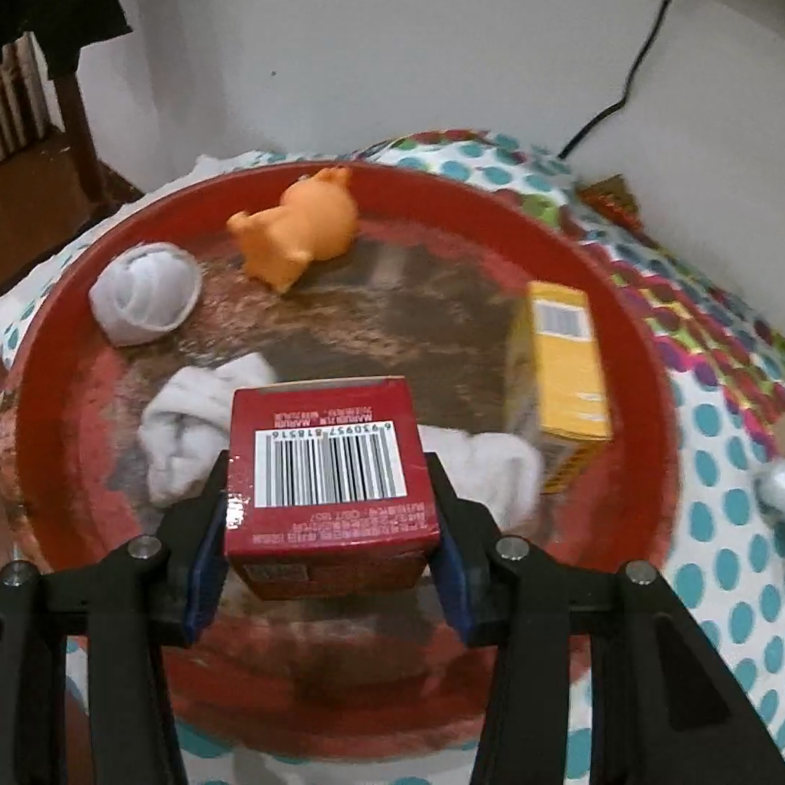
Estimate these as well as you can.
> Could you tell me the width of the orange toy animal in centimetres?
5.3 centimetres
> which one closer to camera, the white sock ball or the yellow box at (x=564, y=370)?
The yellow box
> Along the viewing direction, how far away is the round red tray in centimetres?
20.2 centimetres
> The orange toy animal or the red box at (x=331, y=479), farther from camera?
The orange toy animal
